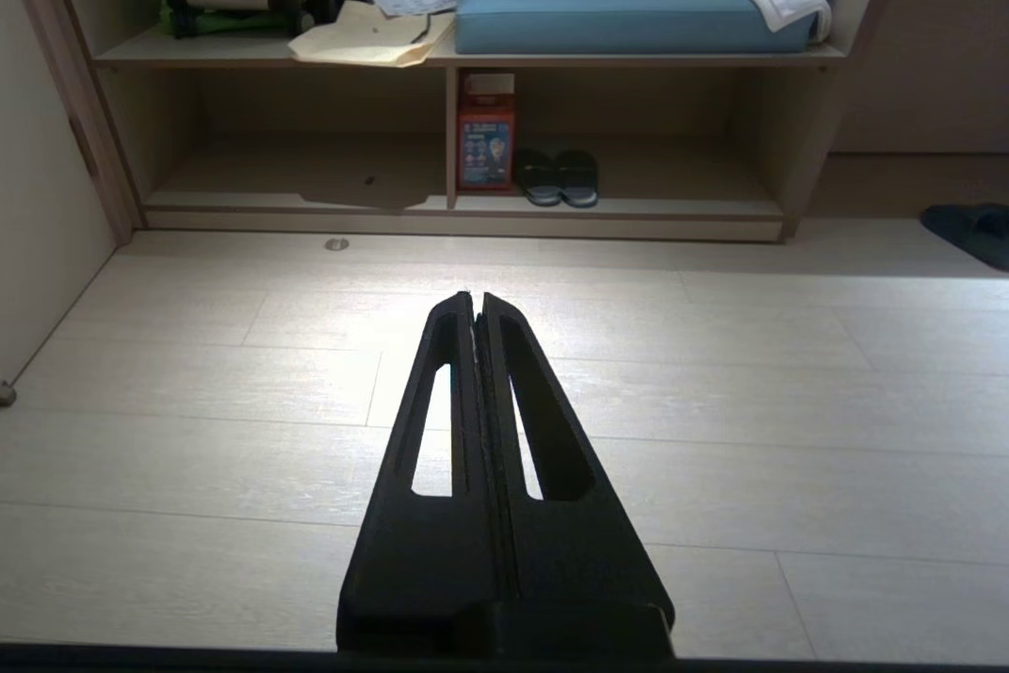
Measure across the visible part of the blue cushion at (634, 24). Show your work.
Physical span: about 69.8 cm
Endpoints: (456, 24), (812, 24)
Span in the image = 812 - 456 = 356 px
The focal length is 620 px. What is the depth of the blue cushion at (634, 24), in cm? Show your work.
Distance = focal length * physical span / span in the image = 620 * 69.8 / 356 = 121.6 cm
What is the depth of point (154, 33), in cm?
148.4
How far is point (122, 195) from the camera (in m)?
1.492
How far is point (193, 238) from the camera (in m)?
1.539
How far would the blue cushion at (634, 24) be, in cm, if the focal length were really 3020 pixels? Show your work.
Distance = focal length * physical span / span in the image = 3020 * 69.8 / 356 = 592.1 cm
